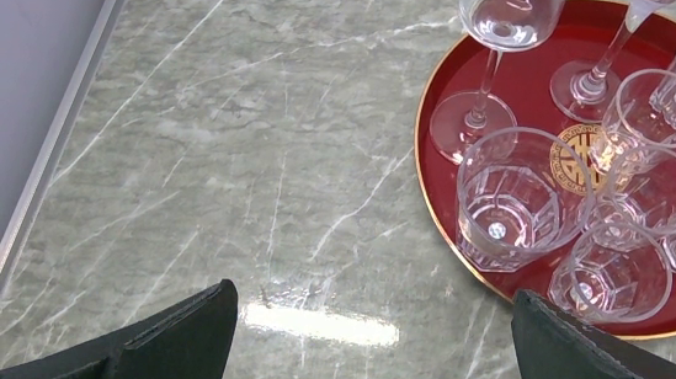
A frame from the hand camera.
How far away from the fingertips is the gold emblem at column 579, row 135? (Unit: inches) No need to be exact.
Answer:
13 inches
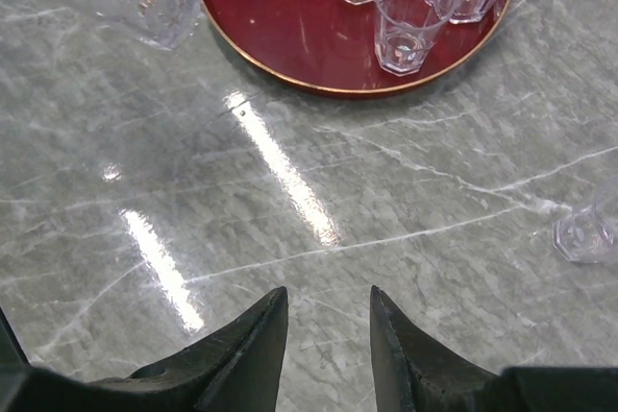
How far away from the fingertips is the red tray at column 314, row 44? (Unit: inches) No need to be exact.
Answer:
12 inches
